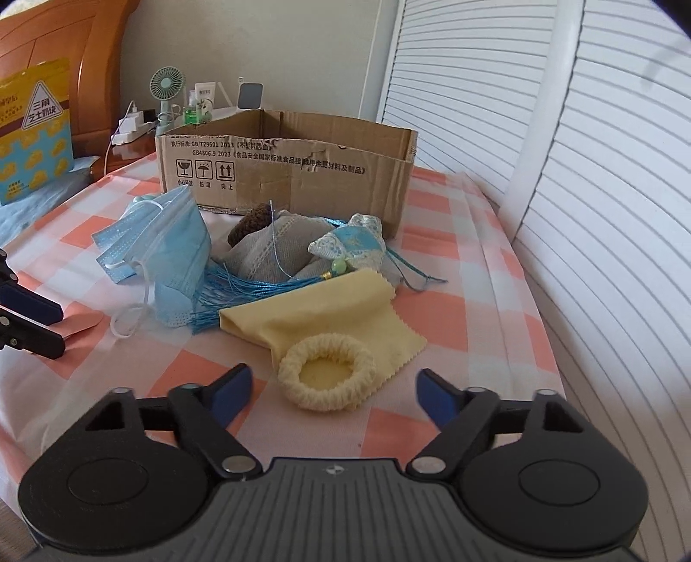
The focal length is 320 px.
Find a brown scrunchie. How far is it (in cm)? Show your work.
Position in the image: (250, 222)
Opposite edges: (227, 237), (271, 210)
Span in pixels = √((271 − 227)² + (237 − 210)²) = 52 px
True span ≈ 4.1 cm
Distance from the camera = focal length × true span / span in pixels = 320 × 4.1 / 52 = 25.2 cm
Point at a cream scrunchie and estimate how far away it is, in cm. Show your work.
Position in the image: (325, 374)
Opposite edges: (278, 372), (375, 372)
Span in pixels = 375 − 278 = 97 px
True span ≈ 4.8 cm
Distance from the camera = focal length × true span / span in pixels = 320 × 4.8 / 97 = 15.8 cm
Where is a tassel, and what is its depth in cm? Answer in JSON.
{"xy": [353, 247], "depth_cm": 21.5}
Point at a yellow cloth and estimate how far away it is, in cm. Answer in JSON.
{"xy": [328, 311], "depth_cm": 17.5}
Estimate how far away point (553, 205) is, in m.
0.320
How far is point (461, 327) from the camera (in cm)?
21.1
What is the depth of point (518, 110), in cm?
38.5
